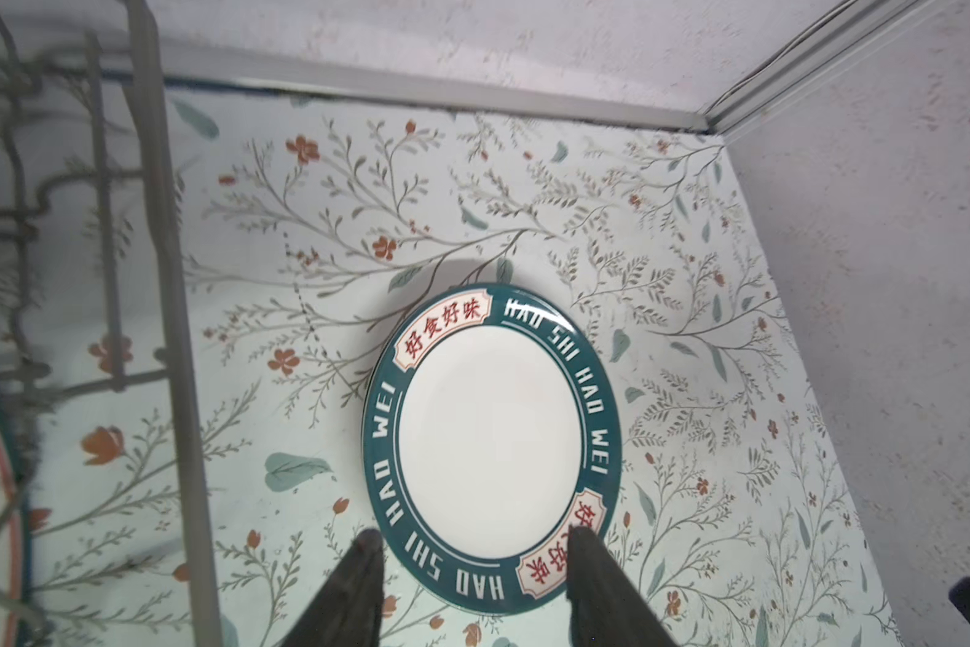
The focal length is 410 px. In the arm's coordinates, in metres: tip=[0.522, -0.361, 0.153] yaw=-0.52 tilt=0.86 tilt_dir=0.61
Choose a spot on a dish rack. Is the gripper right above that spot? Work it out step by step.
Dish rack: at (5, 79)
Spot straight below the gripper: (348, 494)
Error right in the image ≈ -0.179 m
Error up in the image ≈ 0.184 m
Image right, in the arm's axes = (cos(yaw), sin(yaw)) = (cos(-0.52), sin(-0.52)) = (0.868, -0.497)
Image up, in the arm's axes = (-sin(yaw), cos(yaw)) = (0.497, 0.868)
Move = error right × image right + error up × image up = -0.179 × (0.868, -0.497) + 0.184 × (0.497, 0.868) = (-0.064, 0.249) m
Goal = tip + move = (0.522, -0.361) + (-0.064, 0.249) = (0.458, -0.112) m
Length of the move = √((-0.064)² + 0.249²) = 0.257 m
Lined up (within 0.02 m)? 0.257 ≥ 0.02, so no
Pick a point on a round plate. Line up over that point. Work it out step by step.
Round plate: at (492, 432)
Spot straight below the gripper: (348, 494)
Error right in the image ≈ 0.087 m
Error up in the image ≈ 0.030 m
Image right, in the arm's axes = (cos(yaw), sin(yaw)) = (cos(-0.52), sin(-0.52)) = (0.868, -0.497)
Image up, in the arm's axes = (-sin(yaw), cos(yaw)) = (0.497, 0.868)
Move = error right × image right + error up × image up = 0.087 × (0.868, -0.497) + 0.030 × (0.497, 0.868) = (0.090, -0.017) m
Goal = tip + move = (0.522, -0.361) + (0.090, -0.017) = (0.612, -0.378) m
Length of the move = √(0.090² + (-0.017)²) = 0.092 m
Lined up before the move (within 0.02 m)? 0.092 ≥ 0.02, so no
